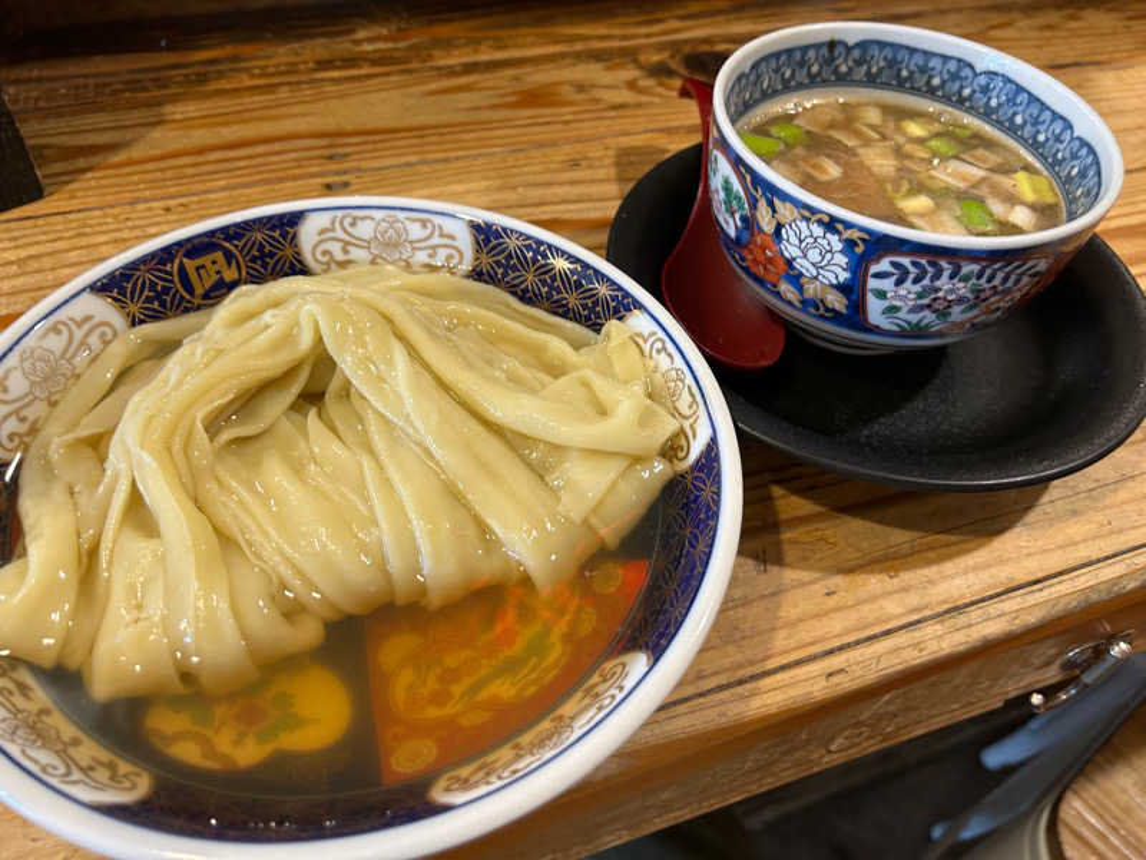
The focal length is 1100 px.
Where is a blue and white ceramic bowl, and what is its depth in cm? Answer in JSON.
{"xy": [884, 257], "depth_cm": 33.7}
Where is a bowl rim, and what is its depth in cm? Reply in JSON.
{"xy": [967, 55], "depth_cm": 40.9}
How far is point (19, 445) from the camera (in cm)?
34.0
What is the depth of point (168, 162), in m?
0.492
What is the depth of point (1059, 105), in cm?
38.8
